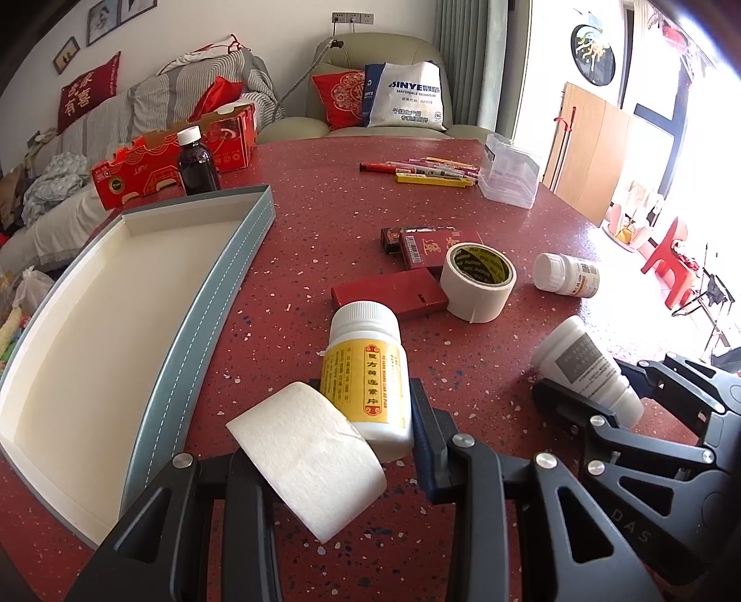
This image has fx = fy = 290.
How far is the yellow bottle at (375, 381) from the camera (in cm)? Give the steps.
Real span ≈ 3.2 cm
Edge pixels: (320, 385), (409, 379)
Apparent span = sqrt((409 - 320)^2 + (385 - 379)^2) = 89 px
Distance from the camera = focal length * real span / apparent span = 290 * 3.2 / 89 = 10.4 cm
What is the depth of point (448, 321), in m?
0.173
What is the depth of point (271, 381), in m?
0.143
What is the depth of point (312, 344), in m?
0.159
